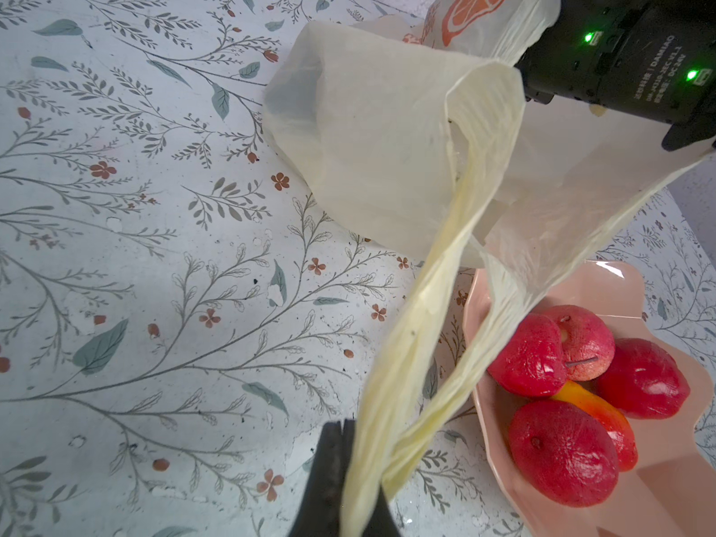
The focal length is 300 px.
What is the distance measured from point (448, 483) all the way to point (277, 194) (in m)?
0.248

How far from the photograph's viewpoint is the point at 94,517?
5.85 inches

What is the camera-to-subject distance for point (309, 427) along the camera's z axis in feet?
0.659

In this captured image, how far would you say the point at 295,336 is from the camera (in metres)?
0.218

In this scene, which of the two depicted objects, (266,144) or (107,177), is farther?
(266,144)

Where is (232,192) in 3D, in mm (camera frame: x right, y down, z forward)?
(-102, -58, 240)

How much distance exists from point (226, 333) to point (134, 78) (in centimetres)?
21.8

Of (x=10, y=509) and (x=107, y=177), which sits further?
(x=107, y=177)

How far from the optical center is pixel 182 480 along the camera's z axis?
16.7cm

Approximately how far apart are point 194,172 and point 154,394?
153 millimetres

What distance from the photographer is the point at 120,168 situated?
213 mm

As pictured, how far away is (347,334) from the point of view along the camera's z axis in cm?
23.4

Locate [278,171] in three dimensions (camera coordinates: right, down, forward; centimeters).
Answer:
(-7.1, -8.1, 26.3)

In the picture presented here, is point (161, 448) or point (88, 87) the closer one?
point (161, 448)

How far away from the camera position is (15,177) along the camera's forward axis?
186 mm

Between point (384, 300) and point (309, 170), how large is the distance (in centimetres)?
12.2

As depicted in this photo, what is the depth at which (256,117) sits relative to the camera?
0.904ft

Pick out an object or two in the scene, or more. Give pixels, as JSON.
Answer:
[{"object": "red-yellow mango", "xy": [600, 414]}]
